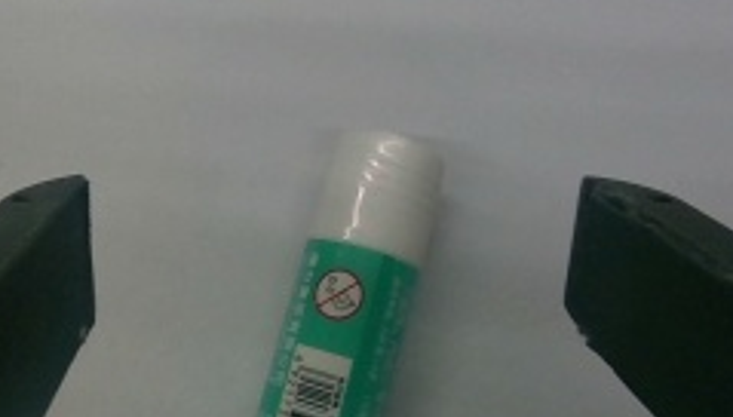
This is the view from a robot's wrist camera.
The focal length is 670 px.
### depth from camera for the spot at pixel (96,41)
Tell me briefly.
Roughly 174 mm from the viewpoint.

### Which is further into the scene, the green-and-white tube at (338,351) or the spot at pixel (418,292)? Tell me briefly.
The spot at pixel (418,292) is deeper.

### I'd like the distance from the camera to the spot at pixel (271,323). Tell me briefly.
About 155 mm from the camera.

### Which is nearer to us in this shot, the spot at pixel (341,341) or the spot at pixel (145,41)? Tell me briefly.
The spot at pixel (341,341), by the look of it.

### Can you estimate how far the green-and-white tube at (338,351) is from the spot at pixel (96,41)? Tell me briefly.
Best guess: 109 mm.

